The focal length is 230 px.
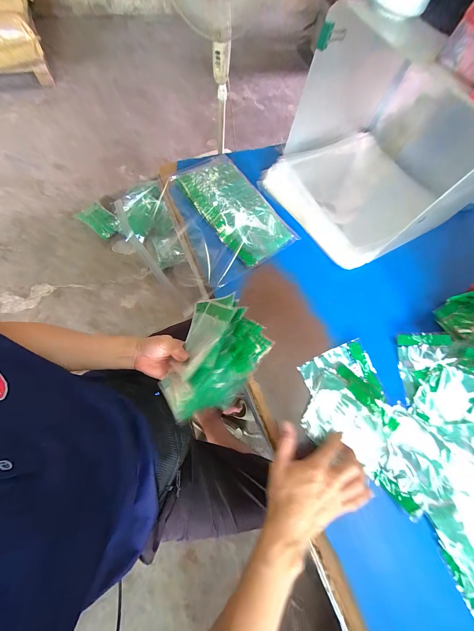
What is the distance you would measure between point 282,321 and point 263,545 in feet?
1.074

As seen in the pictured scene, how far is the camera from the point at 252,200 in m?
0.523

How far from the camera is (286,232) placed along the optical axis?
526 mm

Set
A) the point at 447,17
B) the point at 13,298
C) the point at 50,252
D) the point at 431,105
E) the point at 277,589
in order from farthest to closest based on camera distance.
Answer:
the point at 50,252 > the point at 13,298 > the point at 431,105 > the point at 447,17 > the point at 277,589

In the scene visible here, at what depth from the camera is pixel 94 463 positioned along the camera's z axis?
32.6cm

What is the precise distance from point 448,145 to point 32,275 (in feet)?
5.582

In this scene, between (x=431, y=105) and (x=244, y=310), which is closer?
(x=244, y=310)

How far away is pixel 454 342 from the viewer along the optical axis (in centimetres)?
45.2

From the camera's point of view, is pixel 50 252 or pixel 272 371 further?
pixel 50 252

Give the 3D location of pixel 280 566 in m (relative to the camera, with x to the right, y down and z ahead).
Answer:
(0.051, 0.294, 0.271)

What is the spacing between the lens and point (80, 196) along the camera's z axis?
1.464 meters

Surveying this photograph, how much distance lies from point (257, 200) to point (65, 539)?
1.974ft

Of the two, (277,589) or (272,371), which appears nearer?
(277,589)

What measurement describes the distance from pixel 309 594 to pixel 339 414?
1008mm

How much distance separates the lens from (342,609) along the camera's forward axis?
321 millimetres

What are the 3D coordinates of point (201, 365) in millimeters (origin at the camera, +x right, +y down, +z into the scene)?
(-54, 75, 351)

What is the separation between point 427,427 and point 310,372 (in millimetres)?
217

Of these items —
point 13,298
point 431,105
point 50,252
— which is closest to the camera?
point 431,105

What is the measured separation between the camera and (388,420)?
1.318 feet

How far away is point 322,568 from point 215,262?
52.8 centimetres

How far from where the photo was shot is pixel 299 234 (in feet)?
1.741

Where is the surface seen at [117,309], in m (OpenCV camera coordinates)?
(-0.615, -0.031, 1.198)

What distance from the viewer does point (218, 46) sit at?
892 mm
